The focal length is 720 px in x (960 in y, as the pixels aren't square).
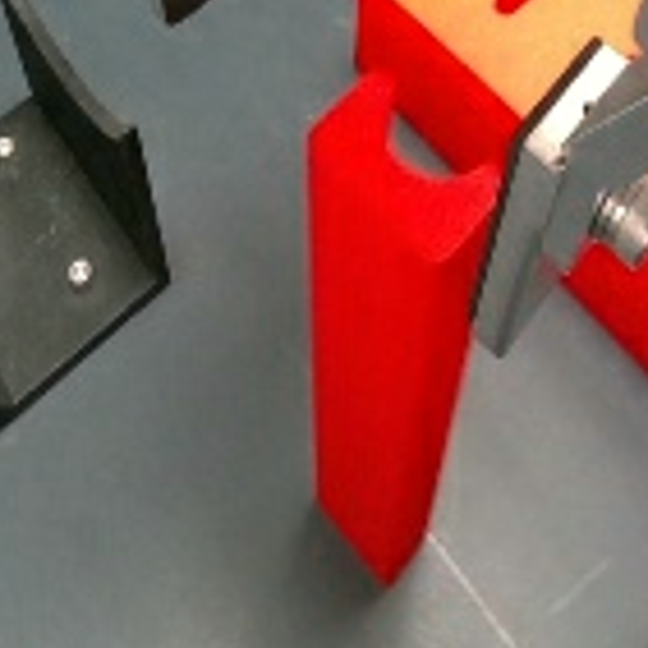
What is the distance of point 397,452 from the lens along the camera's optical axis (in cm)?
20.1

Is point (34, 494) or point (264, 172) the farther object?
point (264, 172)

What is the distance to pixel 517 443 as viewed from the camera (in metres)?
0.291

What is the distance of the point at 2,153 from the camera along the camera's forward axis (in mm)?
340

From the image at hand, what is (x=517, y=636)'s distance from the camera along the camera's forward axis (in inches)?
10.26

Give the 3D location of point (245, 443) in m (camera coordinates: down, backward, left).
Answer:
(0.036, -0.290, 0.032)

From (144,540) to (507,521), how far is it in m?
0.138

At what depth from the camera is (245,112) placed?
1.202 feet

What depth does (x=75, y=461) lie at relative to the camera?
28.7 cm

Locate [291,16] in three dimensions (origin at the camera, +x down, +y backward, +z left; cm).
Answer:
(-13.1, -39.8, 1.8)

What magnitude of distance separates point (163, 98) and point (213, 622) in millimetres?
207

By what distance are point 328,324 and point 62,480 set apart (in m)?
0.148

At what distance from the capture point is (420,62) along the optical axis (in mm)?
333

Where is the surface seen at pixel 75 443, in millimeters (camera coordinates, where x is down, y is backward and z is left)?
(36, -290, 101)

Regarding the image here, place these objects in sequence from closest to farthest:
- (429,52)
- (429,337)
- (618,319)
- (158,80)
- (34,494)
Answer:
(429,337), (34,494), (618,319), (429,52), (158,80)

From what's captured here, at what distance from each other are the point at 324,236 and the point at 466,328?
39 mm

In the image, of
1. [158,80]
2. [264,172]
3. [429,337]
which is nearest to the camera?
[429,337]

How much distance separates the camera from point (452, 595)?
10.48 inches

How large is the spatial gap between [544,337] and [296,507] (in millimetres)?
120

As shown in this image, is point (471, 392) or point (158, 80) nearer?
point (471, 392)

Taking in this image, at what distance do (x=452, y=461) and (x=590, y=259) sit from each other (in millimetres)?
86

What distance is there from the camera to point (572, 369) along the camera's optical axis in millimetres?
305

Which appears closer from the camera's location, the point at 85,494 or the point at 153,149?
the point at 85,494
